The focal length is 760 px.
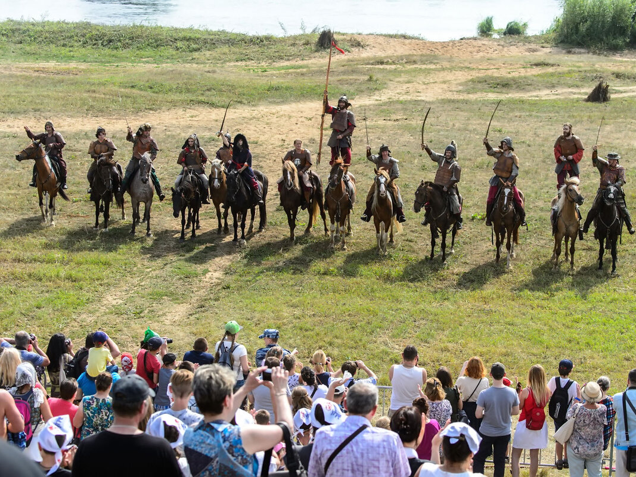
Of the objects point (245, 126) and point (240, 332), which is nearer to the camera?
point (240, 332)

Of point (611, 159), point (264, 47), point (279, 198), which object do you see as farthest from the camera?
point (264, 47)

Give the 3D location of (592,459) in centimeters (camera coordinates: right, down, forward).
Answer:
(309, 248, 857)

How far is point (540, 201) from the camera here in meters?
22.5

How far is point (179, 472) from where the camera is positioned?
189 inches

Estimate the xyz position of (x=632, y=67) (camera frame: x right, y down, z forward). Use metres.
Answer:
(17.96, -9.78, 43.52)

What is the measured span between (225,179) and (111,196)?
2989 mm

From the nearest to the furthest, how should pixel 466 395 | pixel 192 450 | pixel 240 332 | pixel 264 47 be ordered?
pixel 192 450 → pixel 466 395 → pixel 240 332 → pixel 264 47

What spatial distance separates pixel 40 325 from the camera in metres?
14.8

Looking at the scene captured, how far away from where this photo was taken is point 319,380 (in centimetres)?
945

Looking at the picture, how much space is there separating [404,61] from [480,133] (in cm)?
1709

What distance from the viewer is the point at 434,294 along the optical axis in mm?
16435

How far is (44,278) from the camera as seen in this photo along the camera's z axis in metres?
16.9

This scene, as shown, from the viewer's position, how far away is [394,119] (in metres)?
32.4

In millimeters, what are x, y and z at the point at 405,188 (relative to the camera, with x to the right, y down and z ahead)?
(2738, -1555, 23887)

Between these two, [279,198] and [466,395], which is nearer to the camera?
[466,395]

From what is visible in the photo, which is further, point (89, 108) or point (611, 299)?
point (89, 108)

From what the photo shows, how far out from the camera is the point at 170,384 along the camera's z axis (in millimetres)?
6419

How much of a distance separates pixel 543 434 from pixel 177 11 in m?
72.6

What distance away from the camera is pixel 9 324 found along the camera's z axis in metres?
14.7

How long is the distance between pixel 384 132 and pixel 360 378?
1930cm

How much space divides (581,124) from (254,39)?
25.3 m

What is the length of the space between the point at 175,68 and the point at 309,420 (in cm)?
3565
